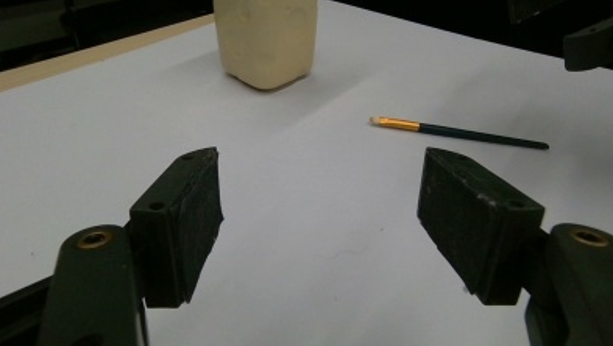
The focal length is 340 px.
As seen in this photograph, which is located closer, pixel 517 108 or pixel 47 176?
pixel 47 176

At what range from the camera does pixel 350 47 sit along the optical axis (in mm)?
447

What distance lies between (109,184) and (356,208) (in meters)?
0.18

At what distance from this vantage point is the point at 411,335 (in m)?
0.17

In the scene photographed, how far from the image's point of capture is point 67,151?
263 millimetres

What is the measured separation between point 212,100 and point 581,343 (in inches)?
12.75

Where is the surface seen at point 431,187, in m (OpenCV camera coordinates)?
(0.037, 0.004, 0.102)

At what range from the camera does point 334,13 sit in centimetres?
55.2

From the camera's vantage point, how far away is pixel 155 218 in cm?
6.9

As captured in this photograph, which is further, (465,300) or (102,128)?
(102,128)

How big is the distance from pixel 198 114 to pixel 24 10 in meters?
1.54

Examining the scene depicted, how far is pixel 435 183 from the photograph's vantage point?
3.90 inches

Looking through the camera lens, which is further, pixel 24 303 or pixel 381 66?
pixel 381 66

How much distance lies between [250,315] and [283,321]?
17mm

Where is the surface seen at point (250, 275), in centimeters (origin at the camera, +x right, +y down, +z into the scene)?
(-3.2, 5.8, 19.2)

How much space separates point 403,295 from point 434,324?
0.81 inches

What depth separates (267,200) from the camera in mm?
236

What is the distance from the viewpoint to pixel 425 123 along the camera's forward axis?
303 millimetres

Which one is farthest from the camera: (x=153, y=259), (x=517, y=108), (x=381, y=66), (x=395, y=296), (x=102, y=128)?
(x=381, y=66)

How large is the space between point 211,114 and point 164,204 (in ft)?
0.84

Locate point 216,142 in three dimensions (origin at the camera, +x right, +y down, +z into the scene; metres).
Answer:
(-0.075, -0.025, 0.281)

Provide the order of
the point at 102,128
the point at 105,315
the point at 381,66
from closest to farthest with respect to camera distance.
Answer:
the point at 105,315 < the point at 102,128 < the point at 381,66

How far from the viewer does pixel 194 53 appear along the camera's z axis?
0.41 metres
